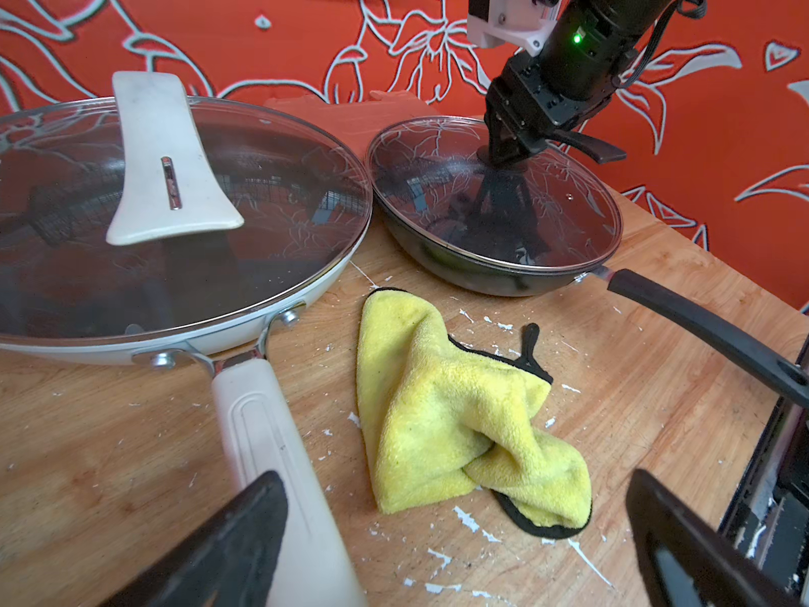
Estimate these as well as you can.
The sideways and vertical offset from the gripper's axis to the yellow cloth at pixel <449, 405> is 0.1 in left and 2.7 in down.
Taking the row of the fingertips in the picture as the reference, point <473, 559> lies below it.
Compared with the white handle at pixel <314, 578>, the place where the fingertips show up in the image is higher.
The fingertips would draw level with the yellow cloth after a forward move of 3.9 in.
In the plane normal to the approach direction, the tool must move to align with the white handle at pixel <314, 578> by 2.1 in left and 2.4 in down.
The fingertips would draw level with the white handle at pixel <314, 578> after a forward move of 0.3 in.
